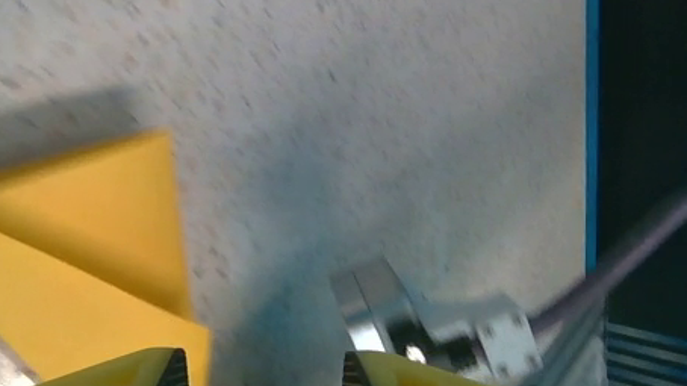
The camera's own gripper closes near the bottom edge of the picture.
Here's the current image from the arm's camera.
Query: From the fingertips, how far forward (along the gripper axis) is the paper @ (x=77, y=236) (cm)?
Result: 6.7cm
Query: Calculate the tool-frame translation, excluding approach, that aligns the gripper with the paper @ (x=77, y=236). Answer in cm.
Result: 5.2cm to the left; 2.0cm down
